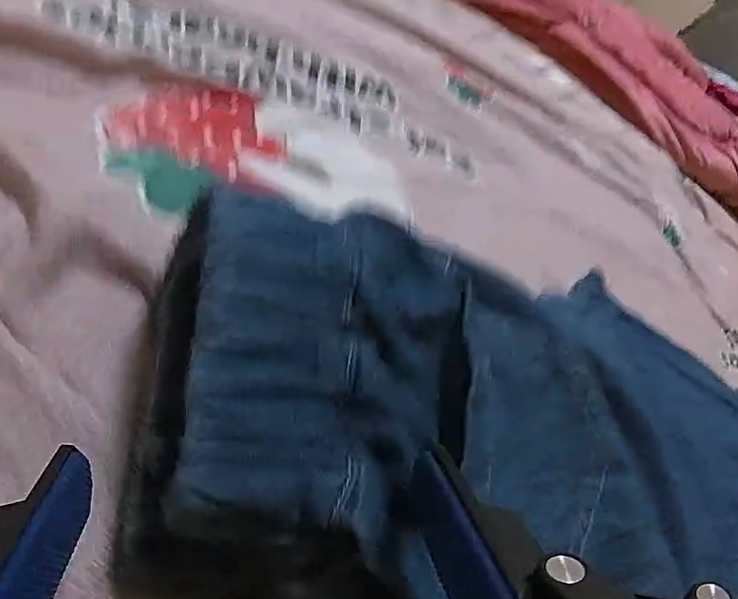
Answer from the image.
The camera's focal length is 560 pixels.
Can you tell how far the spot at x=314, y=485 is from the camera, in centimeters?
11.1
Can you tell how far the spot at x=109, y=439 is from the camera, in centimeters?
12.9
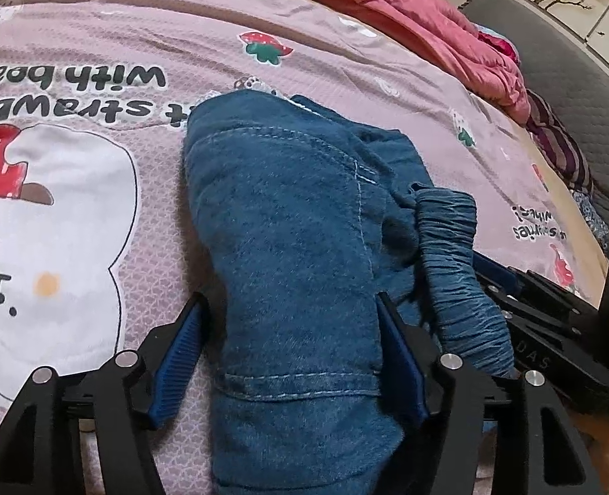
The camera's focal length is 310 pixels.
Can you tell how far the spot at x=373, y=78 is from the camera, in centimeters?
31.6
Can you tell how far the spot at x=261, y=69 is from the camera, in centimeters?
22.9
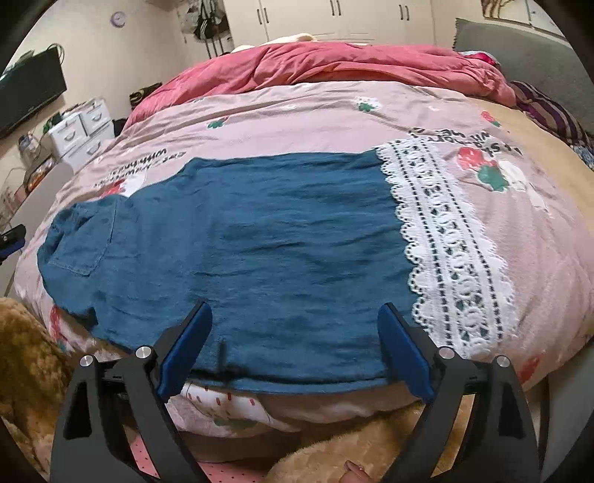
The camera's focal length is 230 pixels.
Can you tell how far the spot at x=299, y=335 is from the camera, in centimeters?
12.2
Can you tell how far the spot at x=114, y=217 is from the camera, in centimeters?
21.4
